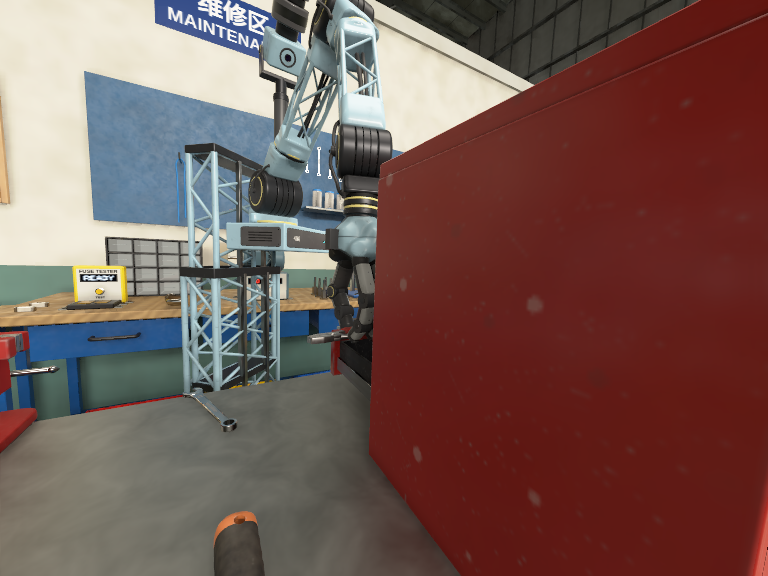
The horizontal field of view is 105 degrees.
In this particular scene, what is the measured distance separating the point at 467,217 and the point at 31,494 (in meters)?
0.503

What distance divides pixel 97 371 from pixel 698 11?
2411mm

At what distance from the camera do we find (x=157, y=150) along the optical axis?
1.678 metres

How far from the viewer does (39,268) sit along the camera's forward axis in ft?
4.950

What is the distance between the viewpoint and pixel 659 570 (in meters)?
0.129

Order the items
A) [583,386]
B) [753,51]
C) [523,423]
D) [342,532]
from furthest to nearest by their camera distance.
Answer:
1. [342,532]
2. [523,423]
3. [583,386]
4. [753,51]

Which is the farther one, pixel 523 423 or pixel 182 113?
pixel 182 113

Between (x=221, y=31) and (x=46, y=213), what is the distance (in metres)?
1.415

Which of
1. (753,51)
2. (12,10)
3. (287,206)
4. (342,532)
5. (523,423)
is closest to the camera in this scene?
(753,51)

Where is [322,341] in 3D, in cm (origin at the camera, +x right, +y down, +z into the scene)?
(-9.1, 7.9, 43.5)

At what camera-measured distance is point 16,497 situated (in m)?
0.294

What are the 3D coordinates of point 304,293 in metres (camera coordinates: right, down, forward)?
(-0.511, 0.035, 1.885)

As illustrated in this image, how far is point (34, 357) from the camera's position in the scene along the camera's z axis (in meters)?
1.064

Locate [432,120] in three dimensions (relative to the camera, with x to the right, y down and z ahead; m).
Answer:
(0.431, -1.487, 2.604)

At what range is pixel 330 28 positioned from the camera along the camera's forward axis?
2.016ft

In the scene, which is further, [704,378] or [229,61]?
[229,61]

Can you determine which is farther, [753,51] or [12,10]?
[12,10]

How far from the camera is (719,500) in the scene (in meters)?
0.113

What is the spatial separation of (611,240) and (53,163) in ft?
7.639

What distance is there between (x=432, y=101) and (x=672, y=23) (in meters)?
2.914

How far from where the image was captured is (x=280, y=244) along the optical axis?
84.9 centimetres

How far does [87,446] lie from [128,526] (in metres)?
0.178

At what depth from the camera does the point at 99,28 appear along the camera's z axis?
1.522 m
